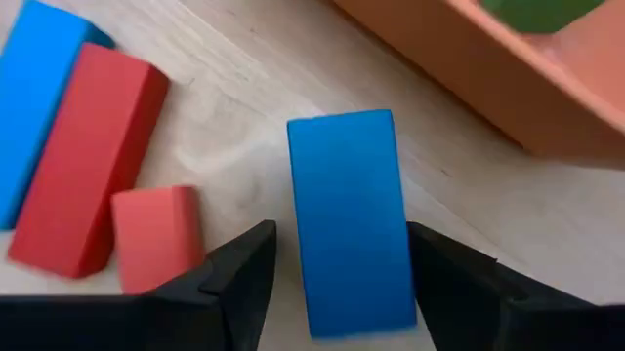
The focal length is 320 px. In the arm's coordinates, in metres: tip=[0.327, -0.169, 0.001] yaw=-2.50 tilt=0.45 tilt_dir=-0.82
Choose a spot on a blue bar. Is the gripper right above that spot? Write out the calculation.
Blue bar: pixel (348, 214)
Going straight down, the gripper lands at: (343, 230)
Offset right in the image ≈ 0.000 m
Offset up in the image ≈ 0.006 m
Image right, in the arm's axes = (cos(yaw), sin(yaw)) = (cos(-2.50), sin(-2.50)) = (-0.801, -0.598)
Image up, in the arm's axes = (-sin(yaw), cos(yaw)) = (0.598, -0.801)
Move = offset right * image right + offset up * image up = 0.000 * (-0.801, -0.598) + 0.006 * (0.598, -0.801) = (0.004, -0.005) m
New position = tip + move = (0.327, -0.169) + (0.004, -0.005) = (0.331, -0.174) m
Distance to move = sqrt(0.004^2 + (-0.005)^2) = 0.006 m
Lined up (within 0.02 m)? 0.006 < 0.02, so yes
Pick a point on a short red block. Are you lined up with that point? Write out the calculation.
Short red block: pixel (156, 234)
Going straight down, the gripper lands at: (343, 230)
Offset right in the image ≈ -0.064 m
Offset up in the image ≈ -0.001 m
Image right, in the arm's axes = (cos(yaw), sin(yaw)) = (cos(-2.50), sin(-2.50)) = (-0.801, -0.598)
Image up, in the arm's axes = (-sin(yaw), cos(yaw)) = (0.598, -0.801)
Move = offset right * image right + offset up * image up = -0.064 * (-0.801, -0.598) + (-0.001) * (0.598, -0.801) = (0.051, 0.039) m
New position = tip + move = (0.327, -0.169) + (0.051, 0.039) = (0.378, -0.130) m
Distance to move = sqrt(0.051^2 + 0.039^2) = 0.064 m
Lined up (within 0.02 m)? 0.064 >= 0.02, so no
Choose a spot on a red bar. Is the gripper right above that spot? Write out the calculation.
Red bar: pixel (88, 160)
Going straight down, the gripper lands at: (343, 230)
Offset right in the image ≈ -0.087 m
Offset up in the image ≈ 0.024 m
Image right, in the arm's axes = (cos(yaw), sin(yaw)) = (cos(-2.50), sin(-2.50)) = (-0.801, -0.598)
Image up, in the arm's axes = (-sin(yaw), cos(yaw)) = (0.598, -0.801)
Move = offset right * image right + offset up * image up = -0.087 * (-0.801, -0.598) + 0.024 * (0.598, -0.801) = (0.084, 0.033) m
New position = tip + move = (0.327, -0.169) + (0.084, 0.033) = (0.411, -0.136) m
Distance to move = sqrt(0.084^2 + 0.033^2) = 0.090 m
Lined up (within 0.02 m)? 0.090 >= 0.02, so no
